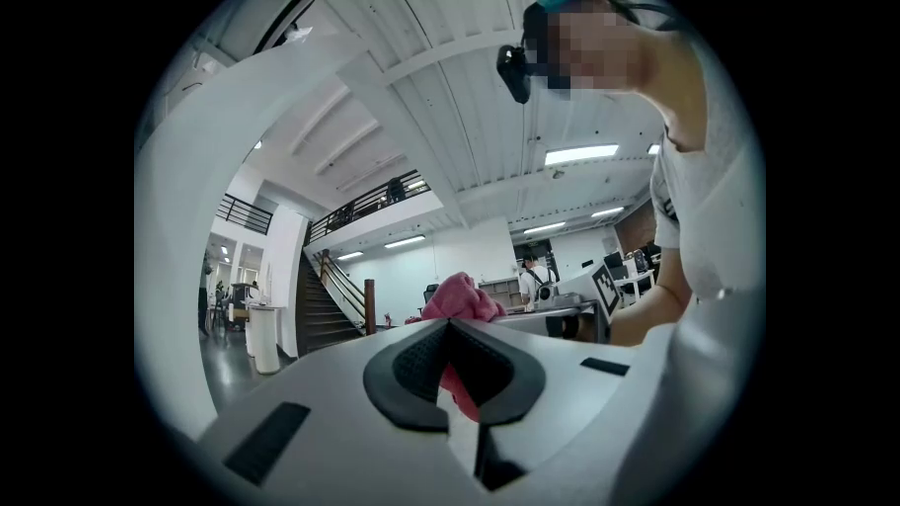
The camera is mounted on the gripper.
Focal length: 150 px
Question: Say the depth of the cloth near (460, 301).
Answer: 12 cm

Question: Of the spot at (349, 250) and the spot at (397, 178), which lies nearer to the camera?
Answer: the spot at (397, 178)

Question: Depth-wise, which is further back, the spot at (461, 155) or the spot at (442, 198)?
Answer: the spot at (442, 198)

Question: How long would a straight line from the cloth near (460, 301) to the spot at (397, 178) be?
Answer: 389 cm

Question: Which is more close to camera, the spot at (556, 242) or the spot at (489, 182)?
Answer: the spot at (489, 182)

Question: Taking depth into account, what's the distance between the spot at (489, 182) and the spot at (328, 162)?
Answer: 516 cm

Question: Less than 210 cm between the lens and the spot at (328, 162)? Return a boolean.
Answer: false

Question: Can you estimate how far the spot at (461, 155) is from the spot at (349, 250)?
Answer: 412 cm

